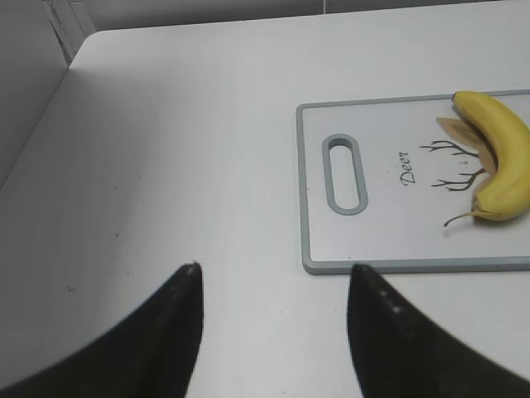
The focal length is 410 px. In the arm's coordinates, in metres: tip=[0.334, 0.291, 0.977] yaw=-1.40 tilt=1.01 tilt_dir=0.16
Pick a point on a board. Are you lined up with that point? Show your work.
Board: at (389, 240)
Spot straight below the gripper: below the image
Gap right in the image ≈ 0.111 m
Gap up in the image ≈ 0.139 m
Image right, in the arm's axes = (cos(yaw), sin(yaw)) = (cos(-1.40), sin(-1.40)) = (0.170, -0.985)
Image up, in the arm's axes = (-sin(yaw), cos(yaw)) = (0.985, 0.170)
Move = gap right × image right + gap up × image up = 0.111 × (0.170, -0.985) + 0.139 × (0.985, 0.170) = (0.156, -0.086) m
Target = tip + move = (0.334, 0.291) + (0.156, -0.086) = (0.490, 0.205) m
Distance to move = √(0.156² + (-0.086)²) = 0.178 m
Lined up (within 0.02 m)? 0.178 ≥ 0.02, so no
